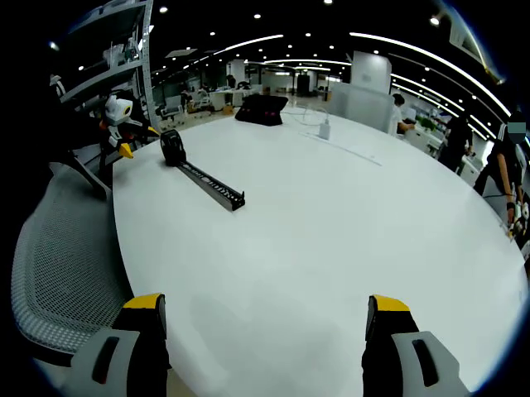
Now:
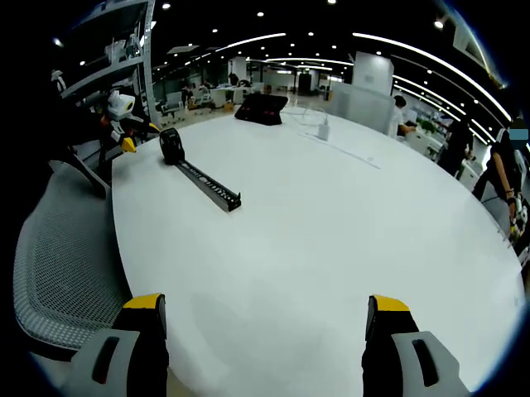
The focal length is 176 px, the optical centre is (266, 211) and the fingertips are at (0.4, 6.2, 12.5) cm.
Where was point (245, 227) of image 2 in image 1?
[248, 226]
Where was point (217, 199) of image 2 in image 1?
[220, 199]
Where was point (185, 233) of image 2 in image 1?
[188, 234]
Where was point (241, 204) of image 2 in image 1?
[245, 203]
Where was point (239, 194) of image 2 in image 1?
[243, 193]
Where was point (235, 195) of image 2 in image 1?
[239, 194]
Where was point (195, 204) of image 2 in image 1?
[198, 205]
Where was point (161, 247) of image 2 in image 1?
[164, 248]
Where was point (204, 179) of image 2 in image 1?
[206, 179]
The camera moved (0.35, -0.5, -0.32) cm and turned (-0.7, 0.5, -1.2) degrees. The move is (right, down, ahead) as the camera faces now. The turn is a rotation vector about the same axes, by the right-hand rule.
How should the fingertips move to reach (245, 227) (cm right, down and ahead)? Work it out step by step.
Same point in image 1: (248, 226)
Lens distortion: small
Corrected for the turn = (248, 226) rotated by (0.7, -0.5, 1.2) degrees = (246, 223)
Shift in y = 223 - 227 = -4 px, too small to triangulate
Depth ≈ 24.4 cm
Right of the camera = (x - centre x) × depth / focal length = (245 - 266) × 24.4 / 176 = -2.9 cm
Down from the camera = (y - centre y) × depth / focal length = (227 - 211) × 24.4 / 176 = 2.2 cm
From the fingertips = (right, down, depth) - fingertips = (-2.9, 2.2, 24.4) - (0.4, 6.2, 12.5) = (-3.3, -4.0, 11.9) cm
Is that point where the fingertips would close? no
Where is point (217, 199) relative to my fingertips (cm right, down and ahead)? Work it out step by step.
Same point in image 1: (220, 199)
Lens distortion: small
Corrected for the turn = (220, 199) rotated by (0.7, -0.5, 1.2) degrees = (219, 196)
Shift in y = 196 - 199 = -3 px, too small to triangulate
Depth ≈ 27.4 cm
Right of the camera ≈ -7.9 cm
Down from the camera ≈ -1.9 cm
From the fingertips = (right, down, depth) - fingertips = (-7.9, -1.9, 27.4) - (0.4, 6.2, 12.5) = (-8.3, -8.1, 14.9) cm
Is that point where the fingertips would close? no
